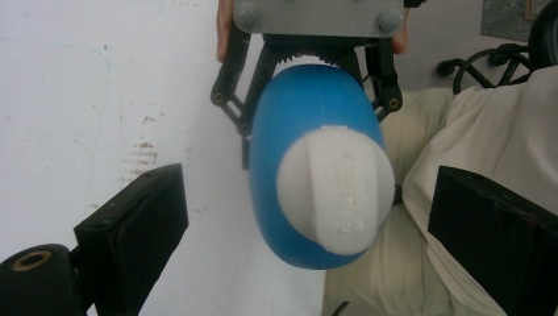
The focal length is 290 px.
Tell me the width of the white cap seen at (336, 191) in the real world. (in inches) 1.2 in
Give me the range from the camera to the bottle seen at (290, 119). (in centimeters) 9.4 cm
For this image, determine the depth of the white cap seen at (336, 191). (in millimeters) 68 mm
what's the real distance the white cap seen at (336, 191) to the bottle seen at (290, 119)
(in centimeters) 3.5 cm
